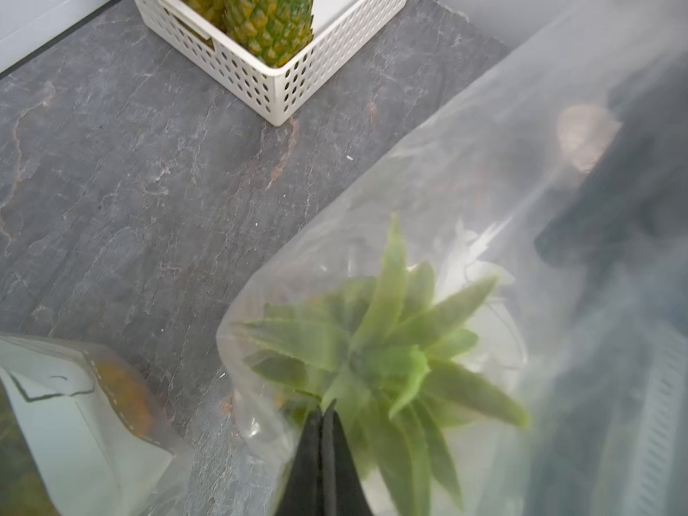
Input: How much is the distance from point (201, 23) to point (20, 489)? Answer in centimeters. Reply in plain English.
Output: The estimated distance from point (20, 489) to point (201, 23) is 35.8 cm.
Input: How far does point (519, 17) sit from point (242, 287)? Answer in centimeters. Reply in plain English.
Output: The segment joining point (242, 287) and point (519, 17) has a length of 61.0 cm.
Input: Okay, how far behind point (20, 489) does point (519, 17) sit? Answer in centimeters. Reply in plain English.
Output: The depth of point (519, 17) exceeds that of point (20, 489) by 42.0 cm.
Input: Tell me how far into the scene point (219, 146) sits, measured from the camera. Answer in centimeters. Reply in plain English.
Output: The estimated depth of point (219, 146) from the camera is 33.8 cm.
Input: Compute the norm of the vector from point (274, 185) to point (120, 248). Answer in centimeters. Reply in plain English.
Output: The Euclidean distance from point (274, 185) to point (120, 248) measures 17.4 cm.
Input: distance from camera to point (274, 185)? Answer in centimeters. Reply in plain English.
Output: Along the camera's viewing axis, point (274, 185) is 33.7 cm out.
Input: Find the distance between point (242, 287) and the camera. Answer in centimeters. Reply in plain English.
Output: In camera coordinates, point (242, 287) has a depth of 29.4 cm.
Input: what is distance of point (120, 248) to the camera
Answer in centimeters. Reply in plain English.
Output: The camera is separated from point (120, 248) by 27.9 cm.
